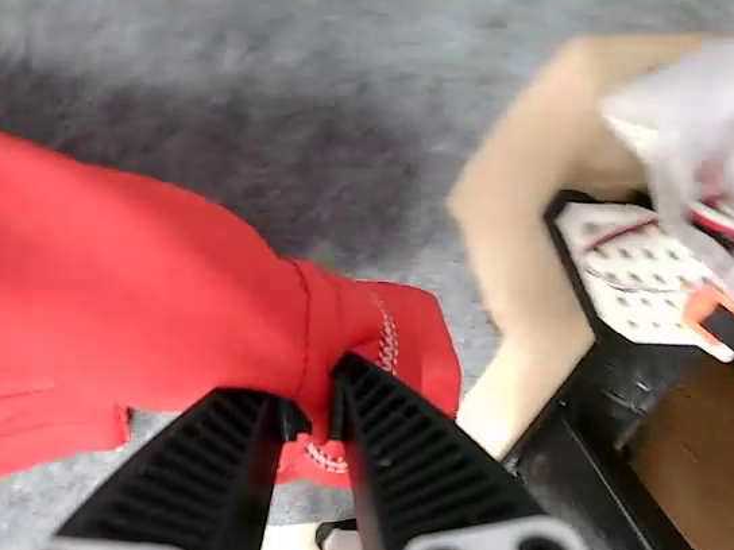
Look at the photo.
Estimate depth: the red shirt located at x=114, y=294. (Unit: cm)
Around 12.3 centimeters.
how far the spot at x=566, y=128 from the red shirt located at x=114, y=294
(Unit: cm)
Around 18.1 centimeters.
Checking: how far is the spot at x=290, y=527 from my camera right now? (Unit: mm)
Around 284 millimeters.
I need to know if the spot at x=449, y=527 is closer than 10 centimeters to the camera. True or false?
True.
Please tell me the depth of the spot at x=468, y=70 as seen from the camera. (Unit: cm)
Around 23.0 centimeters.
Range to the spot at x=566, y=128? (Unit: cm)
Around 23.6 centimeters.
